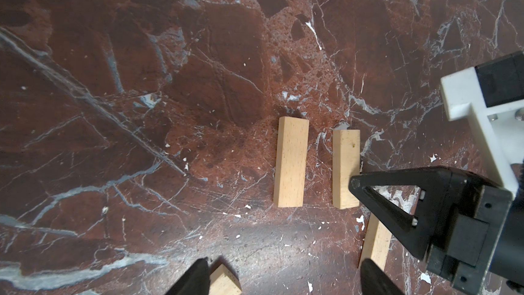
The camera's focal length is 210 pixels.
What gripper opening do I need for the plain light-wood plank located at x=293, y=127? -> 1.1 inches
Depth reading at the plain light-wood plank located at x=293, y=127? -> 7.2 inches
